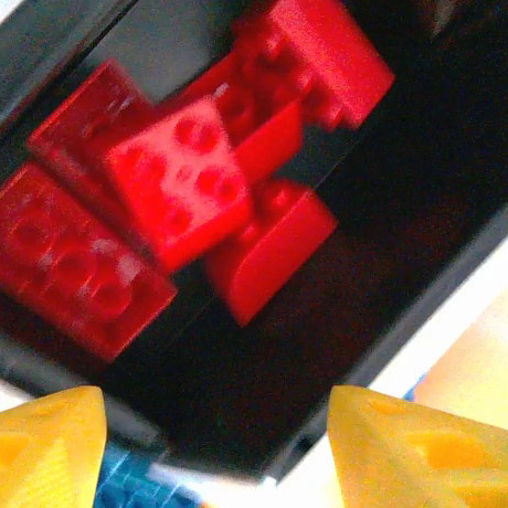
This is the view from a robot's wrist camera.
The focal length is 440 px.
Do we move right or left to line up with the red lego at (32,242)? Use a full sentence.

The side of the gripper that the red lego at (32,242) is on is the left.

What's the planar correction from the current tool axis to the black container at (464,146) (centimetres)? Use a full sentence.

The end effector points straight at the black container after shifting 8.1 cm to the right and 4.0 cm up.

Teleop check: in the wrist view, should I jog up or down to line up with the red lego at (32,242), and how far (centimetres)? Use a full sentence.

The gripper's vertical error to the red lego at (32,242), expressed in its own frame, is 1.5 cm up.

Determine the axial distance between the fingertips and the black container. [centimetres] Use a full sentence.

To be level with the black container, the gripper must still advance 7.2 cm.

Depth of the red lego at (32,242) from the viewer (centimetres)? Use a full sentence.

Measured from the camera, the red lego at (32,242) is 13.1 cm away.

